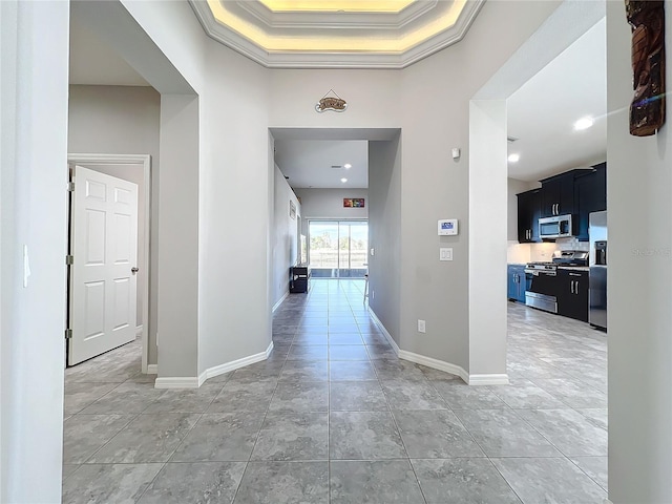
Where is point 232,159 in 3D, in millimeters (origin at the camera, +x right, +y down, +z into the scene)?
(-1011, -908, 2844)

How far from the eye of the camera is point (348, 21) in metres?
2.88

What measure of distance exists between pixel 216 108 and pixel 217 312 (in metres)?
1.92

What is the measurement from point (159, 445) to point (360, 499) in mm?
1250

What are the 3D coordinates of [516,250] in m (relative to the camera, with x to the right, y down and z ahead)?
(4.28, -0.04, 6.91)

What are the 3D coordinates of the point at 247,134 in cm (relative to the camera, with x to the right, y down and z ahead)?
(-90, -118, 294)

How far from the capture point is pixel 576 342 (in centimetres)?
379

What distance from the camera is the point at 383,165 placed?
389 cm

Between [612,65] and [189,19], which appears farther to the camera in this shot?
[189,19]

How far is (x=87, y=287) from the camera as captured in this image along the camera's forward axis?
313cm

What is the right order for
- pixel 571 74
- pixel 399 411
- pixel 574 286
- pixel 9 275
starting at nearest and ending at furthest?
pixel 9 275, pixel 399 411, pixel 571 74, pixel 574 286

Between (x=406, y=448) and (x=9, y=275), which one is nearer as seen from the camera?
(x=9, y=275)

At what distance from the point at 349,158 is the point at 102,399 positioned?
596 centimetres

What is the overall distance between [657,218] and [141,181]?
16.1ft

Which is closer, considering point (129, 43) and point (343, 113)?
point (129, 43)

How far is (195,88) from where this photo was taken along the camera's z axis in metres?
2.45

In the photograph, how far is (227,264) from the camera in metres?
2.82

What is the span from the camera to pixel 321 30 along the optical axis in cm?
296

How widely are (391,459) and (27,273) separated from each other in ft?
5.98

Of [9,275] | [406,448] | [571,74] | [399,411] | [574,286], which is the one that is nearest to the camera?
[9,275]

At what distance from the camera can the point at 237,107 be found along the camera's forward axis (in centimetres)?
288

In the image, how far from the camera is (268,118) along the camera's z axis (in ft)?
10.1

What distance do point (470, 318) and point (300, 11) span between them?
3299 millimetres
